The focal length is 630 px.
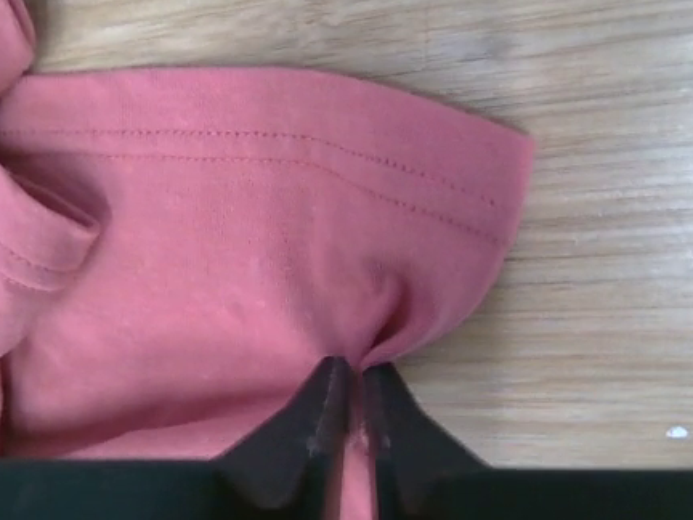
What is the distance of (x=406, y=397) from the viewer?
0.374 feet

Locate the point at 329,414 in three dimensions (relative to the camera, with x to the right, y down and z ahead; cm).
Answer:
(-0.3, 2.7, 10.8)

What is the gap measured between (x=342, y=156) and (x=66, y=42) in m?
0.069

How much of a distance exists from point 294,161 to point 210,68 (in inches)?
1.03

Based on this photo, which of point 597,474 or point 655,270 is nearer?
point 597,474

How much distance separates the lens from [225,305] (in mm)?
150

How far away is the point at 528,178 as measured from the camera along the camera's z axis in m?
0.125

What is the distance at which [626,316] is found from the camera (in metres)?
0.128

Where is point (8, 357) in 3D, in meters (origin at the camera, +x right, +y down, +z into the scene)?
(-0.093, 0.027, 0.174)

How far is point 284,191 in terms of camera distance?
139 mm

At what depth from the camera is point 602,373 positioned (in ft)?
0.437

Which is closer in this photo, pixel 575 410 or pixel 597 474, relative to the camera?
pixel 597 474

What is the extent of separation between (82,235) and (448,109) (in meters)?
0.087

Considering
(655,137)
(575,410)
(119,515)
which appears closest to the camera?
(119,515)

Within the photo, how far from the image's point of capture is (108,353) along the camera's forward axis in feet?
0.544

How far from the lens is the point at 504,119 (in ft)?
0.405

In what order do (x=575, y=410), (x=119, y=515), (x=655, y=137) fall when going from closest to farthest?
(x=119, y=515), (x=655, y=137), (x=575, y=410)

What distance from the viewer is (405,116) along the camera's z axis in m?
0.127

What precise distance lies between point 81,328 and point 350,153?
0.286 ft

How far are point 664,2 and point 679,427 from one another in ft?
0.282

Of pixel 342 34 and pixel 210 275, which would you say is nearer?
pixel 342 34

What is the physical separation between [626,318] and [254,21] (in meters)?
0.098

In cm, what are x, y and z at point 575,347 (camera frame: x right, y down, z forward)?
(4.9, 1.9, 13.3)
